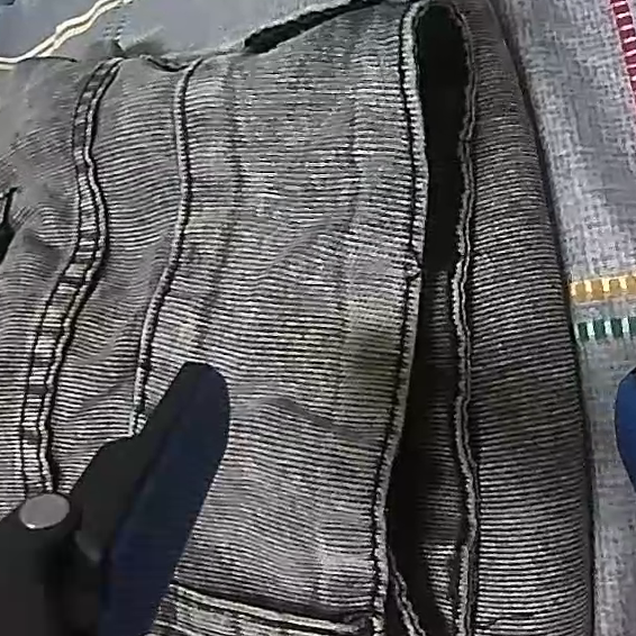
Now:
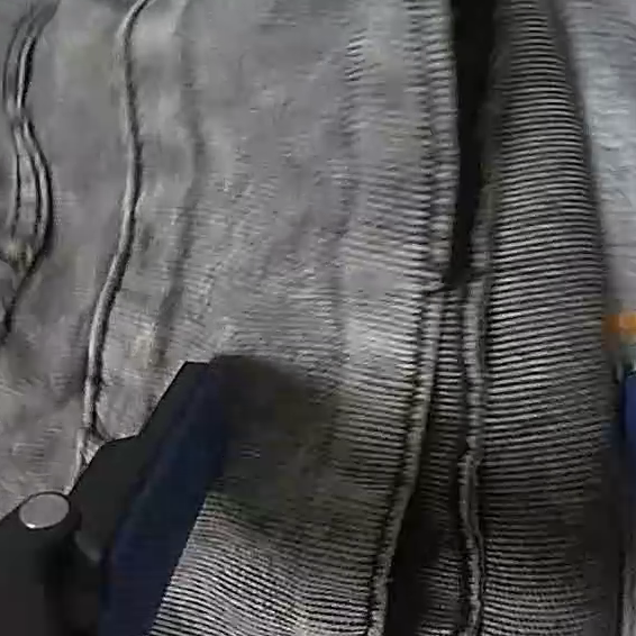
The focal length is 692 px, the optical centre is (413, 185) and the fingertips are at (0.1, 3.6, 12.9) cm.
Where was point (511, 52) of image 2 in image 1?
[478, 91]
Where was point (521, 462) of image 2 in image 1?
[502, 399]
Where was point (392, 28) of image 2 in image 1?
[381, 80]
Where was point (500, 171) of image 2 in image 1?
[473, 181]
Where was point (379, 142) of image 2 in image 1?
[373, 164]
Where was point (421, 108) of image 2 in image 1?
[404, 137]
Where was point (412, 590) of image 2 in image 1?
[415, 513]
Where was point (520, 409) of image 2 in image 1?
[499, 357]
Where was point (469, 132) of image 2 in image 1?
[446, 152]
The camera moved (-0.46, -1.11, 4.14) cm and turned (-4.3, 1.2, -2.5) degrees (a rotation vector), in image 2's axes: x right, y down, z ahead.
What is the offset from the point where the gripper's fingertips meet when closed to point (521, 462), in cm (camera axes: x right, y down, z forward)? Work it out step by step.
In image 1: (502, 399)
Lens distortion: large, but it mostly cancels out here
Corrected for the turn = (502, 399) rotated by (4.3, -1.2, 2.5) degrees = (478, 346)
Disparity in y = 346 - 462 = -116 px
Pixels from centre = 346 - 185 = 161 px
Depth = (focal length · move down - pixels from centre · move ahead) / disparity = (692 · (-1.11) - 161 · 4.14) / (-116) = (-768.12 - 666.54) / (-116) = -1434.66 / (-116) = 12.4 cm
Right of the camera ≈ 2.1 cm
Down from the camera ≈ 5.3 cm
From the fingertips = (right, down, depth) - fingertips = (2.1, 5.3, 12.4) - (0.1, 3.6, 12.9) = (2.0, 1.7, -0.5) cm
Would the fingertips close on that exact spot? maybe
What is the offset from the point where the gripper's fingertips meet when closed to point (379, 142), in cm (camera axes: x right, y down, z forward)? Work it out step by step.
In image 1: (373, 164)
Lens distortion: small
Corrected for the turn = (373, 164) rotated by (4.3, -1.2, 2.5) degrees = (360, 110)
Disparity in y = 110 - 142 = -32 px
Pixels from centre = 110 - 185 = -75 px
Depth = (focal length · move down - pixels from centre · move ahead) / disparity = (692 · (-1.11) - (-75) · 4.14) / (-32) = (-768.12 - (-310.5)) / (-32) = -457.62 / (-32) = 14.3 cm
Right of the camera = (x - centre x) · depth / focal length = (379 - 413) · 14.3 / 692 = -0.7 cm
Down from the camera = (y - centre y) · depth / focal length = (142 - 185) · 14.3 / 692 = -0.9 cm
From the fingertips = (right, down, depth) - fingertips = (-0.7, -0.9, 14.3) - (0.1, 3.6, 12.9) = (-0.8, -4.5, 1.4) cm
Would the fingertips close on that exact spot? no
